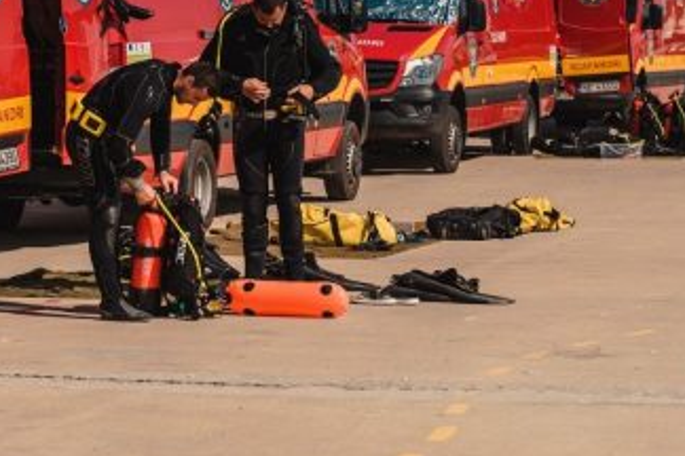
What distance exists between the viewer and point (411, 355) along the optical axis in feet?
43.3

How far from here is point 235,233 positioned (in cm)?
2048

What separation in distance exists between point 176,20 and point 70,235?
6.76 feet

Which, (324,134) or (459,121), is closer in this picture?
(324,134)

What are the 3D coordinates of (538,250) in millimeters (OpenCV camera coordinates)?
(1519, 171, 19524)

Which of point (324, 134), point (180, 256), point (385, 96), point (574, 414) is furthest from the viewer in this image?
point (385, 96)

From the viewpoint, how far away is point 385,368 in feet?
41.6

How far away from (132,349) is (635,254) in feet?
22.3

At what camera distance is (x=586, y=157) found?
3356 centimetres

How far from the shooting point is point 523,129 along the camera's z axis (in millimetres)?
33627

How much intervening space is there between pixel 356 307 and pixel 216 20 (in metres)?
6.47

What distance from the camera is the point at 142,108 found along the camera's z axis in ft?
48.0

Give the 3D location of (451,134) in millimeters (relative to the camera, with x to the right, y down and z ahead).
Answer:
(1278, -1106, 29385)

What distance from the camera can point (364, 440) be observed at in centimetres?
1052

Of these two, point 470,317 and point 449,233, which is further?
point 449,233

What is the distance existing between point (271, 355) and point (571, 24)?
2578 cm

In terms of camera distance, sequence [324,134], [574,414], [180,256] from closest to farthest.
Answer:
[574,414]
[180,256]
[324,134]

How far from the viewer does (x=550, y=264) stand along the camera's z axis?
18.3 metres

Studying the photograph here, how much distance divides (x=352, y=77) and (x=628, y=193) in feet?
11.2

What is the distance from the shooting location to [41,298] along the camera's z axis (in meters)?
15.8

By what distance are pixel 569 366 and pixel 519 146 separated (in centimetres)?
2110

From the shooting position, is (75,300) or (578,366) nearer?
(578,366)

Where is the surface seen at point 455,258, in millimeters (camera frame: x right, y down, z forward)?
(847, 229, 18805)
